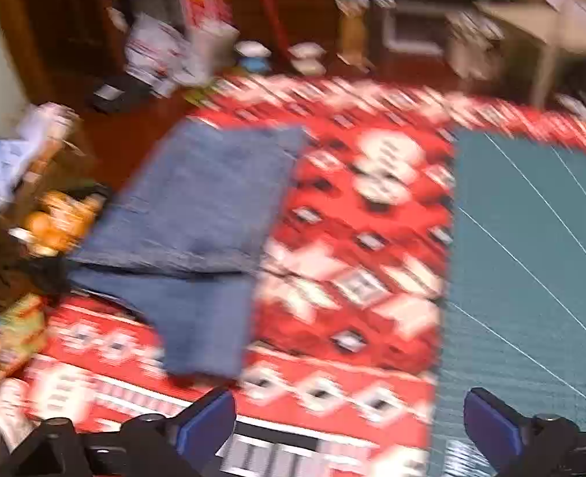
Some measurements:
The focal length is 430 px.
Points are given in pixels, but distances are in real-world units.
From the point at (x=294, y=442) to the point at (x=159, y=124) it is 155.6 centimetres.
Ranking the point at (x=369, y=135) and the point at (x=220, y=39) by depth, the farther comes out as the point at (x=220, y=39).
The point at (x=461, y=44) is farther from the camera than the point at (x=428, y=170) by 113.0 centimetres.
The real-world distance between the point at (x=428, y=170) and the point at (x=0, y=440) is approximately 98.5 centimetres.
